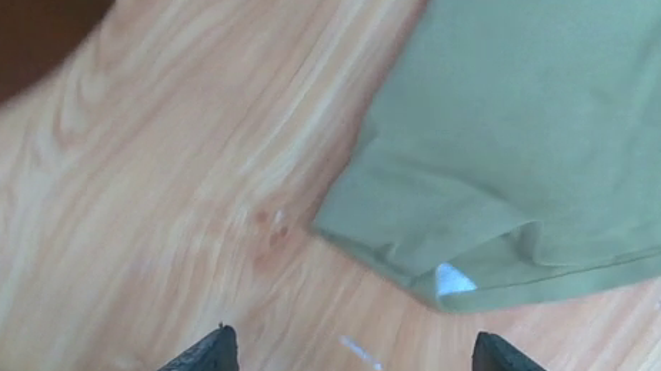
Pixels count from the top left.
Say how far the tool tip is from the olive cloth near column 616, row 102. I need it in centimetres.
17.3 centimetres

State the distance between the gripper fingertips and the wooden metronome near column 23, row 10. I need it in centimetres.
18.9 centimetres

